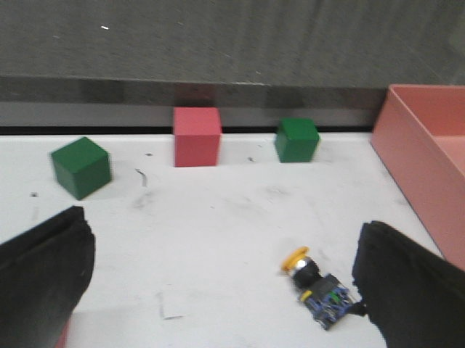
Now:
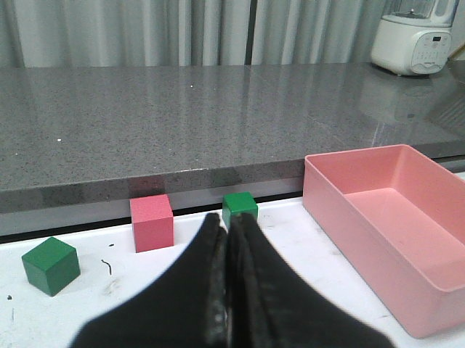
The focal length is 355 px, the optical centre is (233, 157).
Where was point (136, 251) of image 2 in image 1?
[175, 165]
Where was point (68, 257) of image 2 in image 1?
[100, 160]
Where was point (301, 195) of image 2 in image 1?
[369, 130]
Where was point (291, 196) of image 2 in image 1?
[357, 129]
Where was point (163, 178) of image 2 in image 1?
[216, 89]
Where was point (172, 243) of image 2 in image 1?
[215, 163]
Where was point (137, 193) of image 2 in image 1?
[183, 102]
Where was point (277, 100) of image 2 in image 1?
[360, 14]
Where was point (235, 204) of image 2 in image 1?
[295, 131]
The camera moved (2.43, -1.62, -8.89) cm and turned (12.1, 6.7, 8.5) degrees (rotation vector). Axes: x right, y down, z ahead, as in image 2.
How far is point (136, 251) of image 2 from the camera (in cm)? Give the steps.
Match in image 1: (175, 165)
Lens distortion: small
With the camera's turn undone = (175, 165) rotated by (-12.1, -6.7, -8.5) degrees = (137, 255)
Shift in y = 255 - 251 = 4 px, too small to triangulate
Depth ~ 55.0 cm
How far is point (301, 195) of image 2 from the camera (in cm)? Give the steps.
Match in image 1: (369, 130)
Lens distortion: small
With the camera's turn undone = (369, 130) rotated by (-12.1, -6.7, -8.5) degrees = (324, 189)
Shift in x = 324 - 301 = 23 px
Pixels from centre = 324 - 233 = 91 px
Depth = (focal length * move right - pixels from centre * move ahead) / shift = (355 * 2.43 - 91 * (-8.89)) / 23 = (862.65 - (-808.99)) / 23 = 1671.64 / 23 = 72.7 cm
